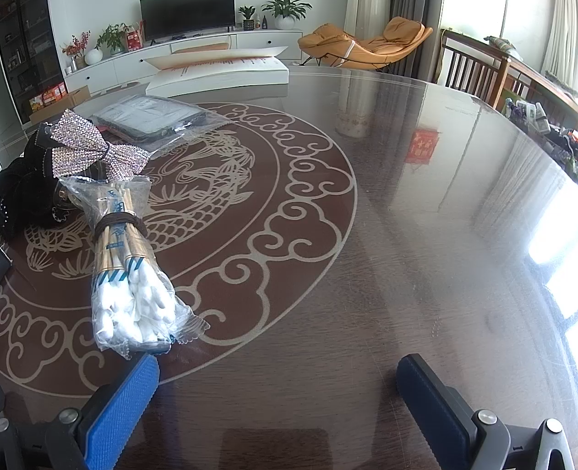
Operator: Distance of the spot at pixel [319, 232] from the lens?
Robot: That's 6.5 inches.
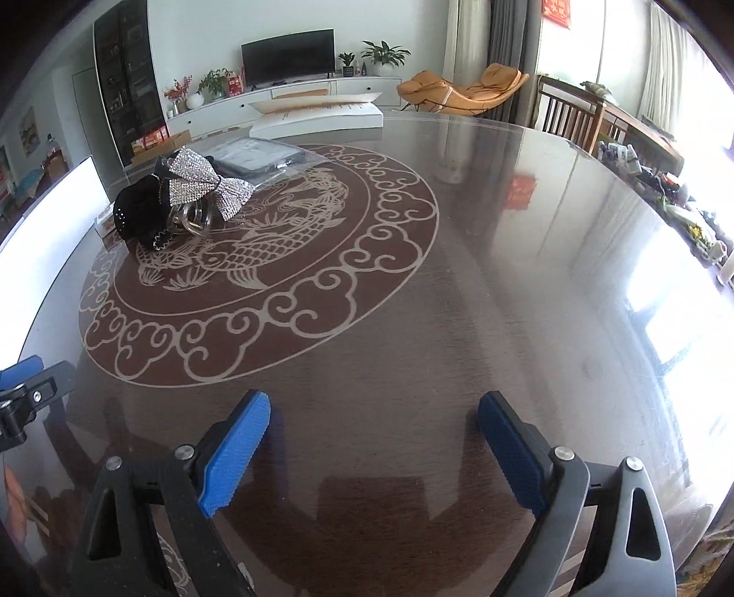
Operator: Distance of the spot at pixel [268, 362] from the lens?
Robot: That's 5.3 inches.
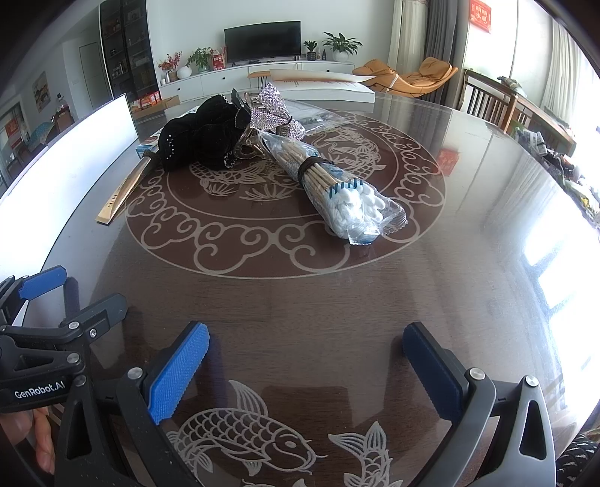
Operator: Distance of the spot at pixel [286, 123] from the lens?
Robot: That's 7.5 inches.
